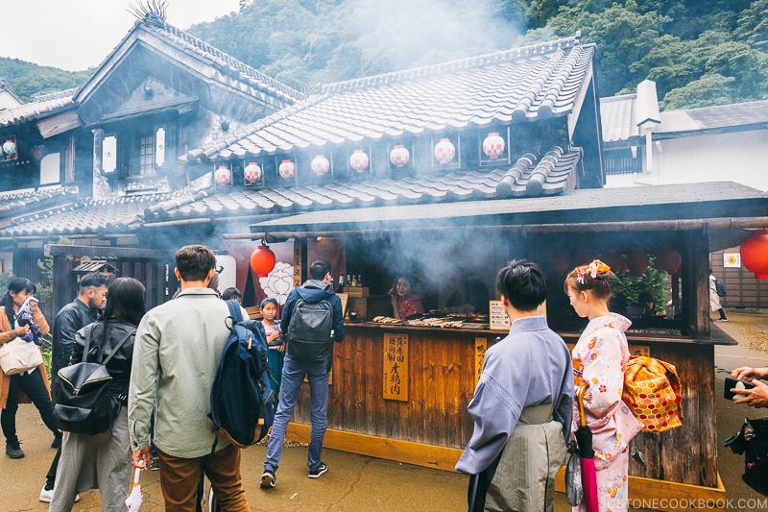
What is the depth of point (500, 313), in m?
5.18
